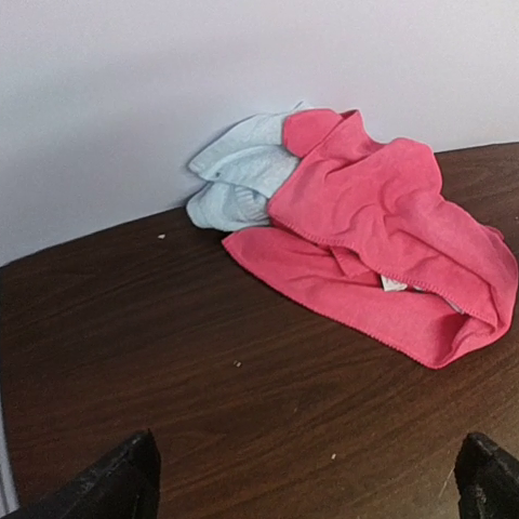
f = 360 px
If this photo were flipped horizontally, which side would the small white tag at 389,285 be on, right or left?

Left

Would tapping the magenta towel at 361,213 from the right move it closer to the middle of the image?

Yes

